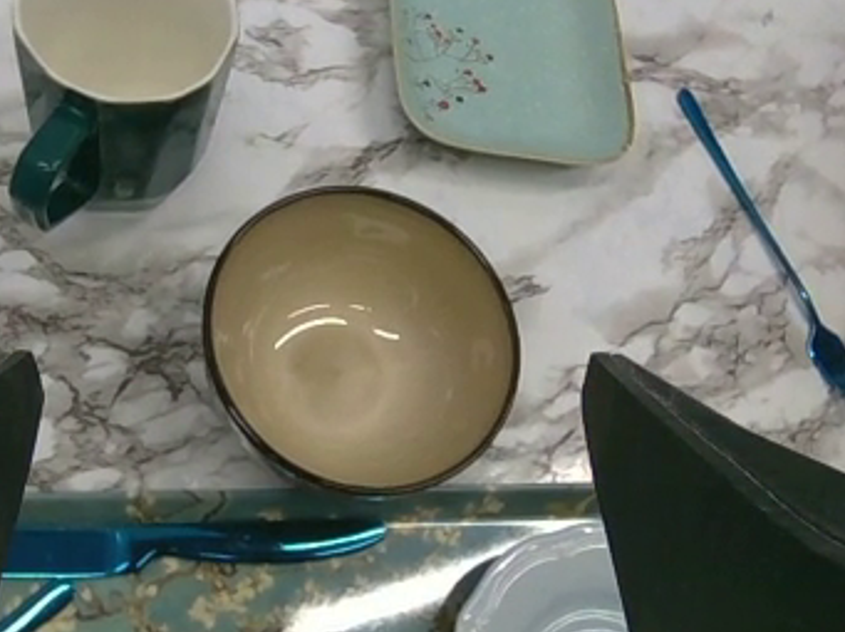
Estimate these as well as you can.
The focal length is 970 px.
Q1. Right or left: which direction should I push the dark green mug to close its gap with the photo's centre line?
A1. right

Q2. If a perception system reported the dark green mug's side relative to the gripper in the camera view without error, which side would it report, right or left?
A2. left

